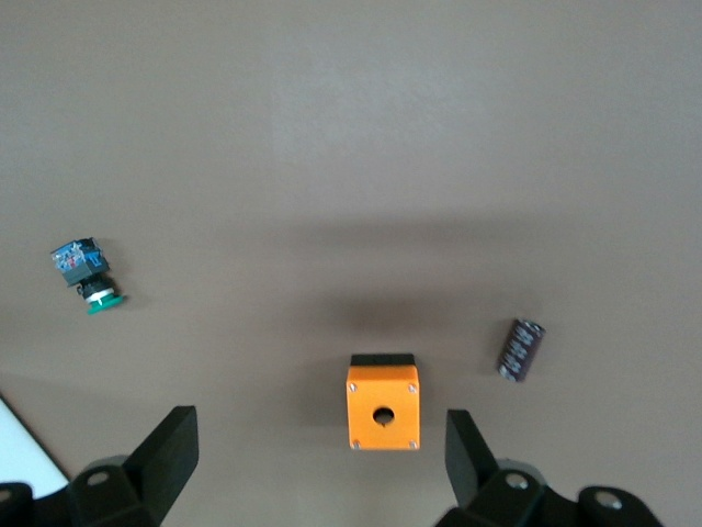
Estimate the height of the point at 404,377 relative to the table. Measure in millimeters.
54 mm

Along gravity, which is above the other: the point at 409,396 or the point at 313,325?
the point at 409,396

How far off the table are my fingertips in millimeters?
298 mm

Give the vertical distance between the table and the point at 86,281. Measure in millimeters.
27 mm

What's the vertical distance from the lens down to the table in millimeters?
441 mm

